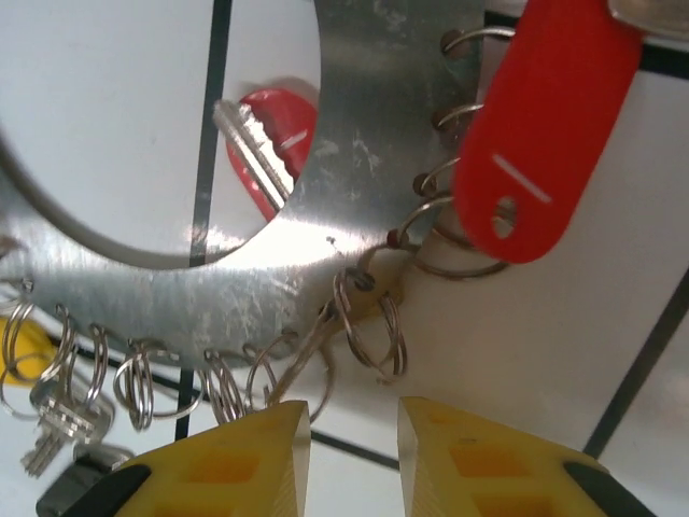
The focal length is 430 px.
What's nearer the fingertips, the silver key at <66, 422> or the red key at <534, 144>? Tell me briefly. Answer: I'd say the red key.
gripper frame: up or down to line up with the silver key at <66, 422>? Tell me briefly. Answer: It's down in the gripper's frame.
